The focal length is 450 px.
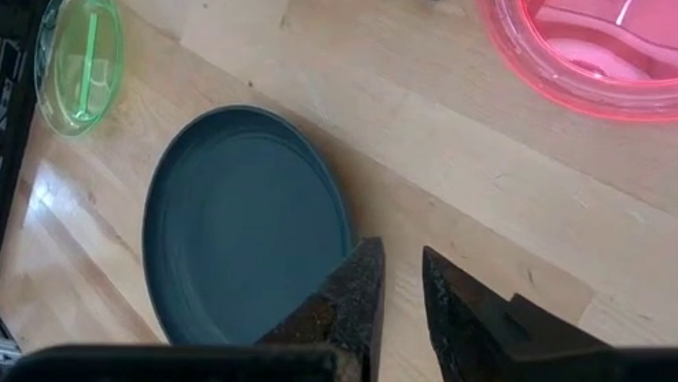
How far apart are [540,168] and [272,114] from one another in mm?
158

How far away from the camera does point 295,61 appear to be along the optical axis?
11.89 inches

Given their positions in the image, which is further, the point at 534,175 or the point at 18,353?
the point at 18,353

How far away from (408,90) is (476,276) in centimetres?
11.2

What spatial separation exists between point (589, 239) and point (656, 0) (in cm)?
11.2

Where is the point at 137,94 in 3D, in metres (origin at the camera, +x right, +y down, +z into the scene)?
(-0.181, -0.088, 0.403)

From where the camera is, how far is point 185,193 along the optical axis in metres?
0.35

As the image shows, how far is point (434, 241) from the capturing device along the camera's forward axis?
0.824ft

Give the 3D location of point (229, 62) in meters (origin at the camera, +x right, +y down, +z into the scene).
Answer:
(-0.083, -0.098, 0.337)

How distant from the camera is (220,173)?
33.2 centimetres

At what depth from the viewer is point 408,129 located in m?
0.26

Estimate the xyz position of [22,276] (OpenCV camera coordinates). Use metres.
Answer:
(-0.374, 0.101, 0.536)

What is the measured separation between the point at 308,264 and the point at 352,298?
220mm

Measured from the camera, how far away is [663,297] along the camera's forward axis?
0.19 m

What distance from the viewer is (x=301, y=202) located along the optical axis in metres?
0.29

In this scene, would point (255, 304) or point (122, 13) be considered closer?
point (255, 304)

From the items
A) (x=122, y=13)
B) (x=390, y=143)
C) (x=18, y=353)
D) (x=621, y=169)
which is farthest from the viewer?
(x=18, y=353)

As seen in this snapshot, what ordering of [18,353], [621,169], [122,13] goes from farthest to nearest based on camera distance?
[18,353], [122,13], [621,169]

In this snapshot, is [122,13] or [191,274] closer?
[191,274]

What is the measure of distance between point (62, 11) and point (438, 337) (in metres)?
0.53

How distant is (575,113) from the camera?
20.9 centimetres

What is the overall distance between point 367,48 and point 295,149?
0.254ft

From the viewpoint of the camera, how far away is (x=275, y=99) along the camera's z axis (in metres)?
0.31
